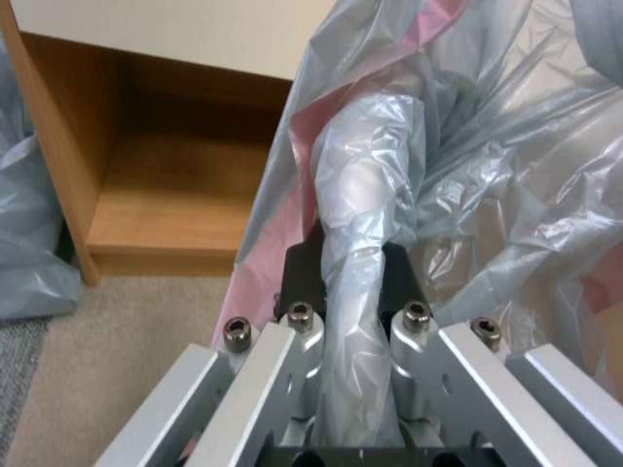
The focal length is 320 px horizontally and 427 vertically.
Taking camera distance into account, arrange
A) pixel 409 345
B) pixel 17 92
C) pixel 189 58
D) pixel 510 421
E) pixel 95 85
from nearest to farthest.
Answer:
pixel 510 421, pixel 409 345, pixel 189 58, pixel 17 92, pixel 95 85

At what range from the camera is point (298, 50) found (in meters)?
0.306

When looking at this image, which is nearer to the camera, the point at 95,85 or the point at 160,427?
the point at 160,427

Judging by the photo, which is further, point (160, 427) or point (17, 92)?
point (17, 92)

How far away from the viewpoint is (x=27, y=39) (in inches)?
10.58

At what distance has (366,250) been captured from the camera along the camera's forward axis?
4.32 inches

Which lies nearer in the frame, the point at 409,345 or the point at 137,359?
the point at 409,345

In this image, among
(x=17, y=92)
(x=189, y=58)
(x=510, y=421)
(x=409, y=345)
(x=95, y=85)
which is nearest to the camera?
(x=510, y=421)

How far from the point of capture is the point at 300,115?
0.139 metres

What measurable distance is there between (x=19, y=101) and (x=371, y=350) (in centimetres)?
46.2

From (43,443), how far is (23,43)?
312 mm

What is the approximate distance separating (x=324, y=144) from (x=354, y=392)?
0.073 metres

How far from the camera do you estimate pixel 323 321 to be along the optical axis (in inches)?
4.02

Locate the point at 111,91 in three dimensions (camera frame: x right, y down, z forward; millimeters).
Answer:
(-311, -164, 481)

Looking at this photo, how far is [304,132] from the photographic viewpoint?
5.53 inches

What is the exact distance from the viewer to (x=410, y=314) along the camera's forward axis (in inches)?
3.59

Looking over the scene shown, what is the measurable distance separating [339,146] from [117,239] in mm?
404

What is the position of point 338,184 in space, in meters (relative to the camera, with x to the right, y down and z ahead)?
(0.010, -0.014, 0.119)

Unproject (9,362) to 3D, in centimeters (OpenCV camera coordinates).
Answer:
(-36.8, 11.8, 37.7)

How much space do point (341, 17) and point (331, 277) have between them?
8.4cm

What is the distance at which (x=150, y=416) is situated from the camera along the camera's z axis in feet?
0.220

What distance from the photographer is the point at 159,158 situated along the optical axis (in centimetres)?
51.8
